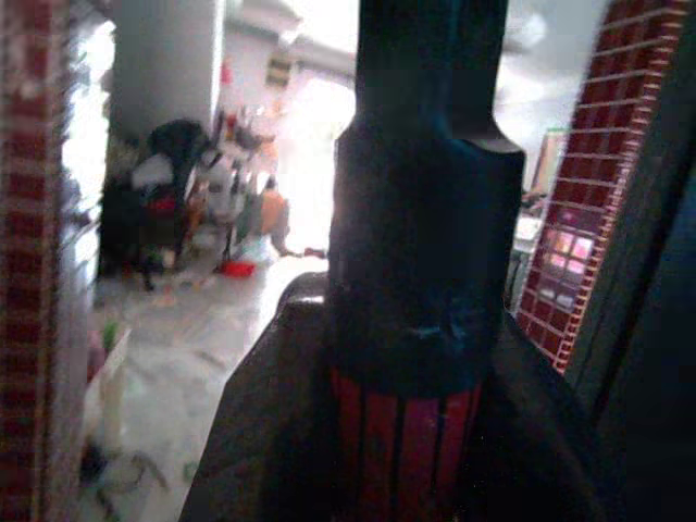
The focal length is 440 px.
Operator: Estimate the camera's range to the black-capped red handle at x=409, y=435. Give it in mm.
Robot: 58mm
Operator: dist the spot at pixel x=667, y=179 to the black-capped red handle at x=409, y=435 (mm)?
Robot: 954mm
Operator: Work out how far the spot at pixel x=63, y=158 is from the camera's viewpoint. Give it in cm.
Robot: 55.0cm
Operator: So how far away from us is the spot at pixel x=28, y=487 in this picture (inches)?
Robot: 26.0in
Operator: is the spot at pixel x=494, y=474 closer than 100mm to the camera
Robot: yes
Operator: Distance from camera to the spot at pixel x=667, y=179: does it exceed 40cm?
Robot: yes
